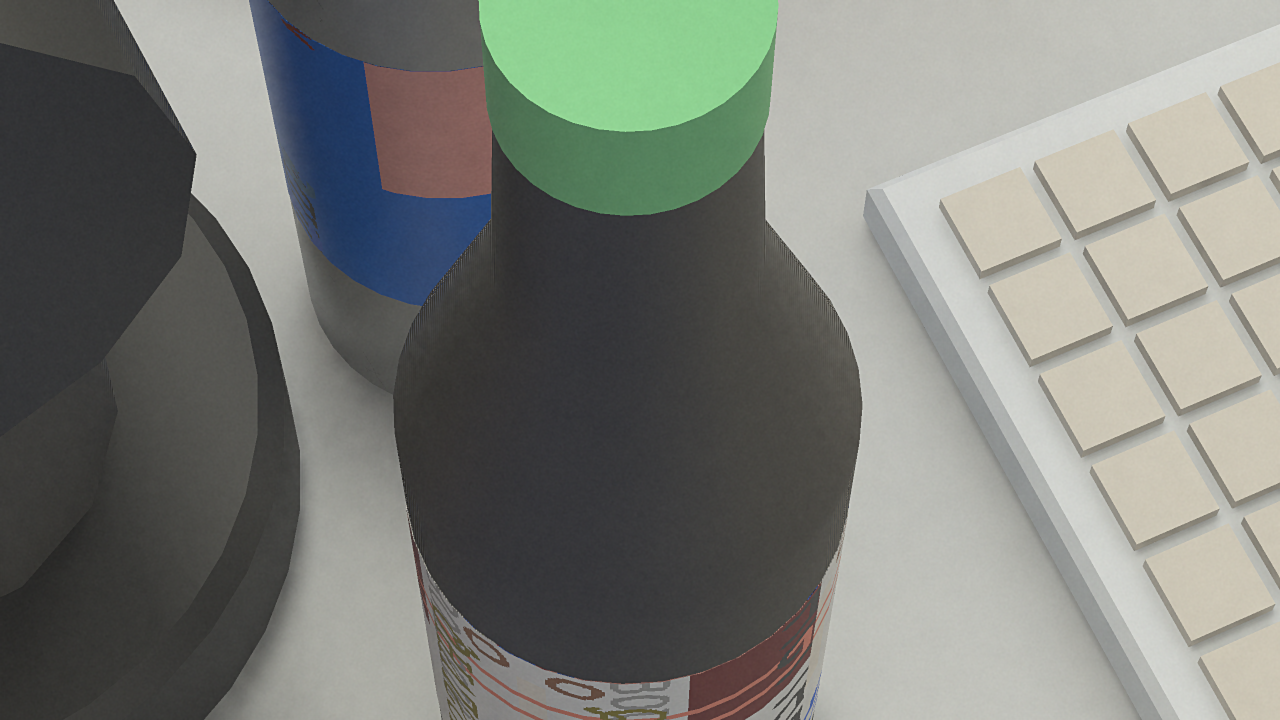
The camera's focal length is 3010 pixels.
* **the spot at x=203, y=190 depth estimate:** 21.9 inches.
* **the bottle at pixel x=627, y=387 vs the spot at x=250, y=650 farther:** The spot at x=250, y=650.
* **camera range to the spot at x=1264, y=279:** 21.0 inches.
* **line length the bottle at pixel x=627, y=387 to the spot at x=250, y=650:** 7.3 inches.
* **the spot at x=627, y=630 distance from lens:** 14.8 inches.
